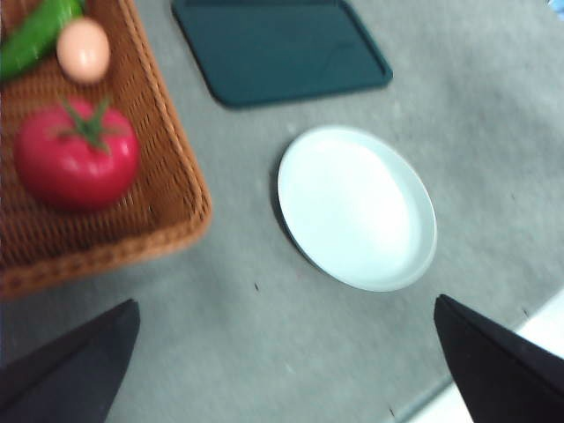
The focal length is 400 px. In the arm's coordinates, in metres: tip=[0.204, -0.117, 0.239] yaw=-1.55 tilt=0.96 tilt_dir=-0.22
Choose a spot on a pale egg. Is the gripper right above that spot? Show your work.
Pale egg: at (84, 49)
Spot straight below the gripper: (197, 404)
Error right in the picture ≈ -0.136 m
Error up in the picture ≈ 0.262 m
Picture right, in the arm's axes = (cos(yaw), sin(yaw)) = (cos(-1.55), sin(-1.55)) = (0.021, -1.000)
Picture up, in the arm's axes = (-sin(yaw), cos(yaw)) = (1.000, 0.021)
Move = error right * picture right + error up * picture up = -0.136 * (0.021, -1.000) + 0.262 * (1.000, 0.021) = (0.259, 0.142) m
Goal = tip + move = (0.204, -0.117) + (0.259, 0.142) = (0.463, 0.025) m
Length of the move = sqrt(0.259^2 + 0.142^2) = 0.295 m
Lined up (within 0.02 m)? 0.295 >= 0.02, so no
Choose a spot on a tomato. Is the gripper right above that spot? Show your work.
Tomato: at (76, 159)
Spot straight below the gripper: (197, 404)
Error right in the picture ≈ -0.107 m
Error up in the picture ≈ 0.133 m
Picture right, in the arm's axes = (cos(yaw), sin(yaw)) = (cos(-1.55), sin(-1.55)) = (0.021, -1.000)
Picture up, in the arm's axes = (-sin(yaw), cos(yaw)) = (1.000, 0.021)
Move = error right * picture right + error up * picture up = -0.107 * (0.021, -1.000) + 0.133 * (1.000, 0.021) = (0.131, 0.110) m
Goal = tip + move = (0.204, -0.117) + (0.131, 0.110) = (0.335, -0.007) m
Length of the move = sqrt(0.131^2 + 0.110^2) = 0.171 m
Lined up (within 0.02 m)? 0.171 >= 0.02, so no
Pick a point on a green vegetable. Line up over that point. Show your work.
Green vegetable: at (35, 36)
Spot straight below the gripper: (197, 404)
Error right in the picture ≈ -0.177 m
Error up in the picture ≈ 0.272 m
Picture right, in the arm's axes = (cos(yaw), sin(yaw)) = (cos(-1.55), sin(-1.55)) = (0.021, -1.000)
Picture up, in the arm's axes = (-sin(yaw), cos(yaw)) = (1.000, 0.021)
Move = error right * picture right + error up * picture up = -0.177 * (0.021, -1.000) + 0.272 * (1.000, 0.021) = (0.268, 0.183) m
Goal = tip + move = (0.204, -0.117) + (0.268, 0.183) = (0.472, 0.066) m
Length of the move = sqrt(0.268^2 + 0.183^2) = 0.325 m
Lined up before moving (within 0.02 m)? 0.325 >= 0.02, so no
